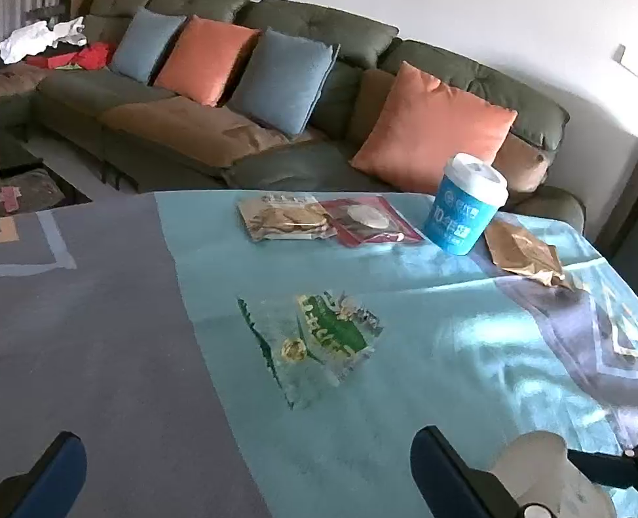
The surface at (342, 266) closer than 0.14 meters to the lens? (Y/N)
N

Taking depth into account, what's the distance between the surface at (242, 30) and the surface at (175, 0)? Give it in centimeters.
Just about 71.4 centimeters.

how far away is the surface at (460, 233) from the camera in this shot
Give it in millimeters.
Maybe 359 millimeters.

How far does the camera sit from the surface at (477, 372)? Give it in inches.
The depth is 9.7 inches.

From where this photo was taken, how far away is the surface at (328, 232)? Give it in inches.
It's 12.4 inches away.

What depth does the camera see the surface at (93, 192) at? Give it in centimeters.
154.1 centimeters or so.

